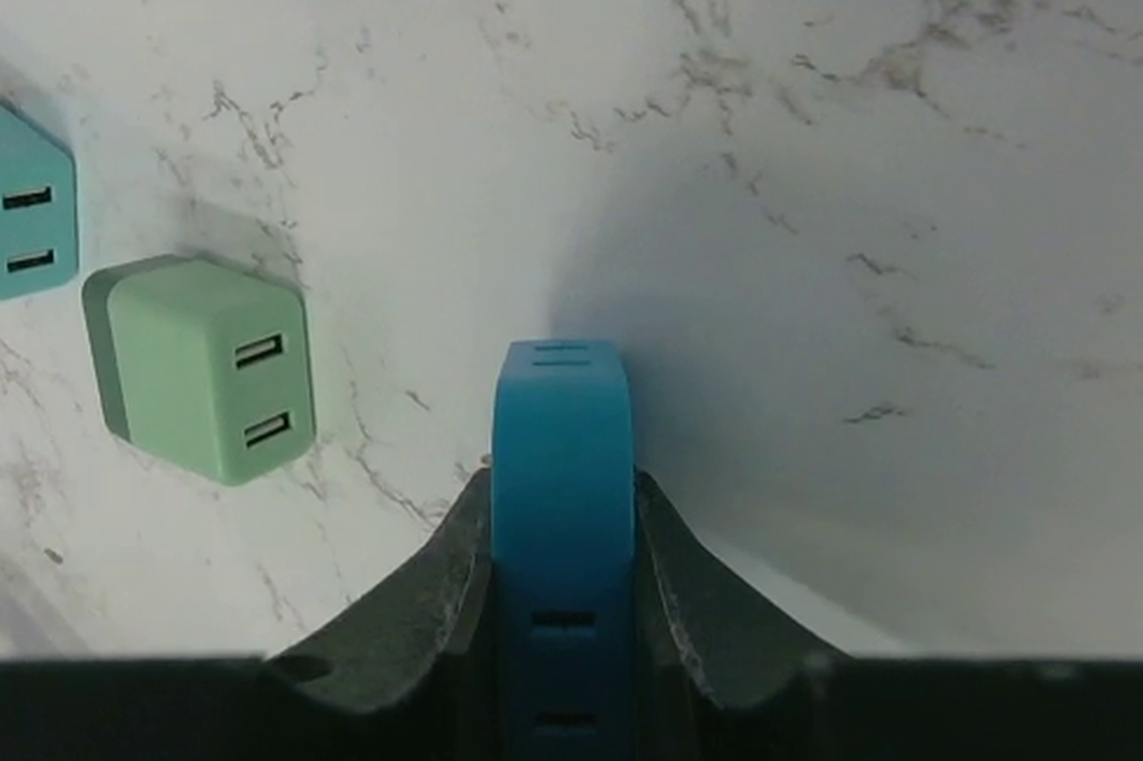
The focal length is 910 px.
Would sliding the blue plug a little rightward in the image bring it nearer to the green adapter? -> no
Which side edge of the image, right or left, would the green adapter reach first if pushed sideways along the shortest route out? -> left
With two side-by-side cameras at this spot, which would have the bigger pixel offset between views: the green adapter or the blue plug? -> the blue plug
